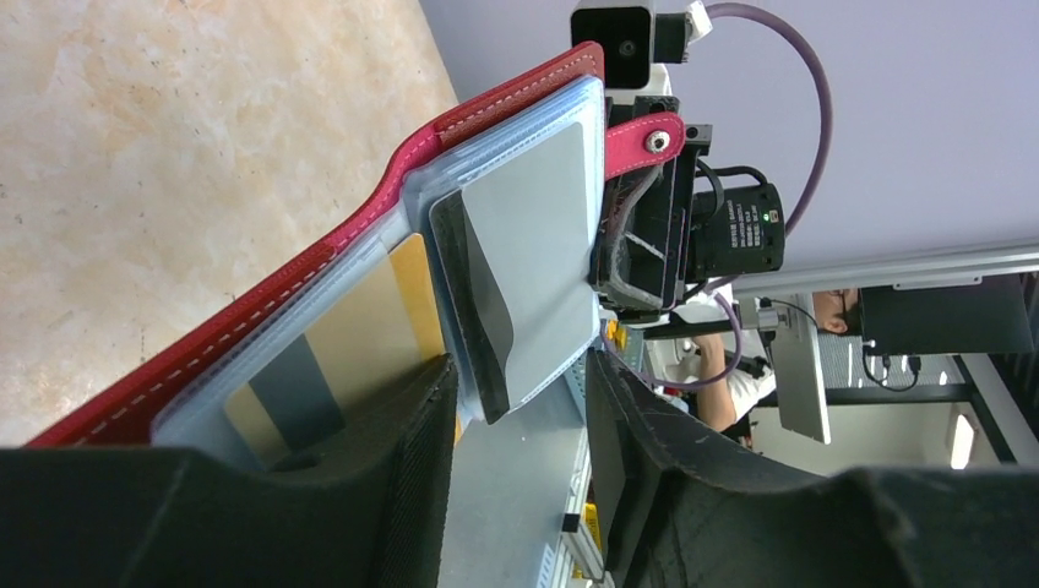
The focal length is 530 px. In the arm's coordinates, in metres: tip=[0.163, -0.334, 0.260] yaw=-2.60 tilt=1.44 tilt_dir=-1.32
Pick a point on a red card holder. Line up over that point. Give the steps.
Red card holder: pixel (109, 422)
Spot straight below the gripper: (491, 367)
Offset right in the image ≈ -0.085 m
Offset up in the image ≈ -0.026 m
Image right, in the arm's axes = (cos(yaw), sin(yaw)) = (cos(-2.60), sin(-2.60)) = (-0.857, -0.516)
Image up, in the arm's axes = (-sin(yaw), cos(yaw)) = (0.516, -0.857)
Move = offset right × image right + offset up × image up = -0.085 × (-0.857, -0.516) + (-0.026) × (0.516, -0.857) = (0.059, 0.066) m
Target = tip + move = (0.163, -0.334) + (0.059, 0.066) = (0.222, -0.268) m
Length of the move = √(0.059² + 0.066²) = 0.089 m
Lined up before moving (within 0.02 m)? 0.089 ≥ 0.02, so no
